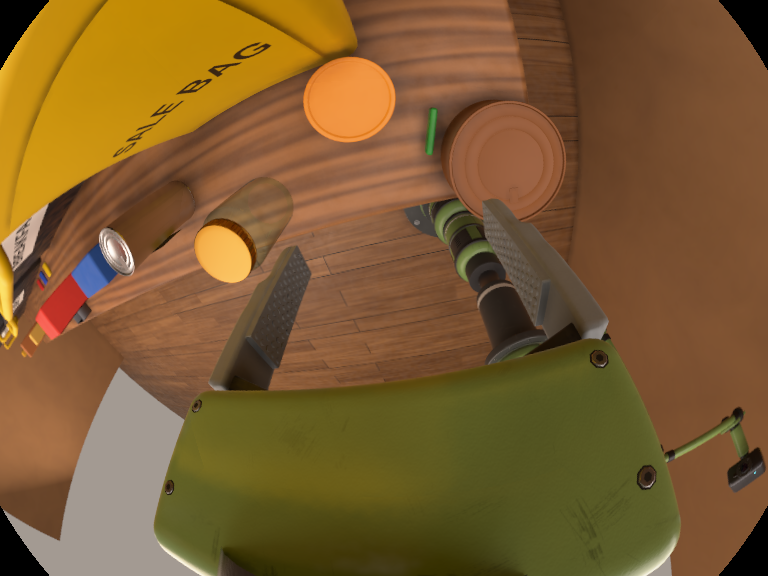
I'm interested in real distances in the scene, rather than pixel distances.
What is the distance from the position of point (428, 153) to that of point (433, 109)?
6.4cm

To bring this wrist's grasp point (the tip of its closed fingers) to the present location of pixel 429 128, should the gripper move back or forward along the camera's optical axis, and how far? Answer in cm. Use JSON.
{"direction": "forward", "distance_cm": 16.9}

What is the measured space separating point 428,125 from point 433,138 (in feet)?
0.066

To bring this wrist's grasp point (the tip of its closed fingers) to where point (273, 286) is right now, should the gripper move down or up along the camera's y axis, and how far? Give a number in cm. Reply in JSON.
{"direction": "down", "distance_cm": 2.6}

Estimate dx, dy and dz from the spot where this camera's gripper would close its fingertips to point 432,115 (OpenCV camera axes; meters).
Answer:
(0.061, -0.203, 0.155)

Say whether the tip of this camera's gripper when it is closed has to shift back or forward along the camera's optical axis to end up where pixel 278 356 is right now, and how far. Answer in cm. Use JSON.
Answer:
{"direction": "back", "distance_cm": 3.6}

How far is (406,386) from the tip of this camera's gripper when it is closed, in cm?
10.6

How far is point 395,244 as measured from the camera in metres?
1.393

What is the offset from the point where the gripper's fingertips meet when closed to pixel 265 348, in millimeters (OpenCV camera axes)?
(-52, 52, -44)

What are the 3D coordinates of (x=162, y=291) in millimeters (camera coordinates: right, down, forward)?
(-1771, 28, 1612)

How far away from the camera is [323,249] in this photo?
55.56 inches

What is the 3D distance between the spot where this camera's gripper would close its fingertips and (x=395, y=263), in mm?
1334

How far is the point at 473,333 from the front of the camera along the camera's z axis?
186.1cm

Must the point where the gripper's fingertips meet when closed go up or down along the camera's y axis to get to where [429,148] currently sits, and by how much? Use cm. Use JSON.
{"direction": "up", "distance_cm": 16.6}

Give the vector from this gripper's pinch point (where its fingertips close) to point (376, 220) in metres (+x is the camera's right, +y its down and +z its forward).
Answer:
(-0.041, -0.311, 1.160)

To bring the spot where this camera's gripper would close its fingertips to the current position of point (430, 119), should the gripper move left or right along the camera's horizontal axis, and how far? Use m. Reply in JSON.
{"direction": "right", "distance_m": 0.059}

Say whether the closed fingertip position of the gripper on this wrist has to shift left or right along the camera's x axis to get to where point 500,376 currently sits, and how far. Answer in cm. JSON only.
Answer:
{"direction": "right", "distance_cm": 1.8}

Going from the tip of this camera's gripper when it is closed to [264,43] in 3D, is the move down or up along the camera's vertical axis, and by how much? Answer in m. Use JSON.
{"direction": "up", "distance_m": 0.142}

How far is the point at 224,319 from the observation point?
1.789 metres
